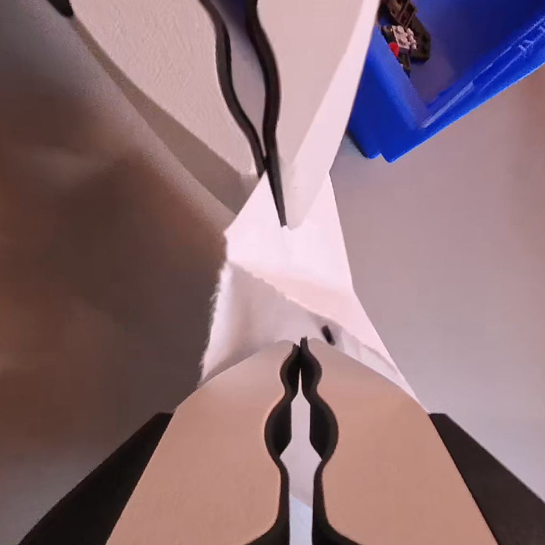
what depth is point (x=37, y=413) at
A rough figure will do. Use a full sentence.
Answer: Looking through the camera, point (x=37, y=413) is about 16 cm away.
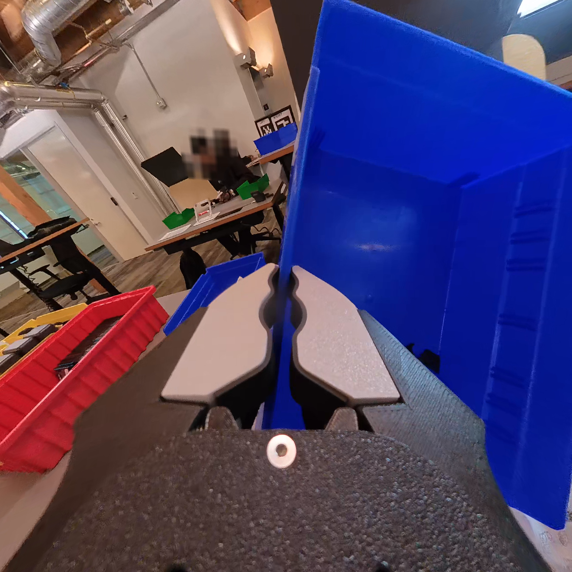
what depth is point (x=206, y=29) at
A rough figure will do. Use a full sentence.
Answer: Looking through the camera, point (x=206, y=29) is about 341 cm away.
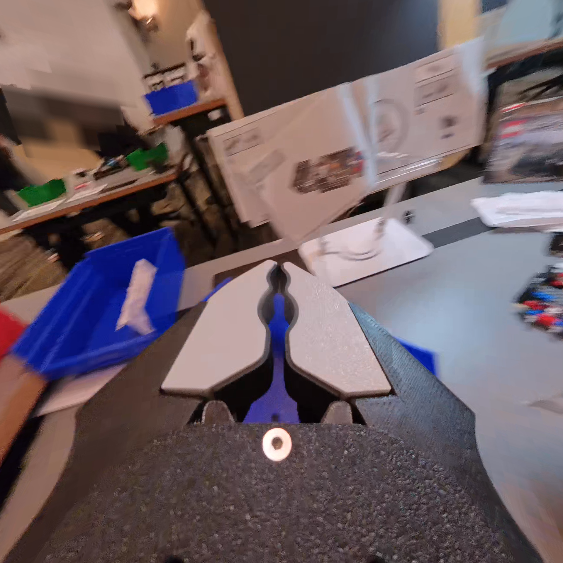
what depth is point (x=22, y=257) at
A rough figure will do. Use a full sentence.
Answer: Looking through the camera, point (x=22, y=257) is about 308 cm away.
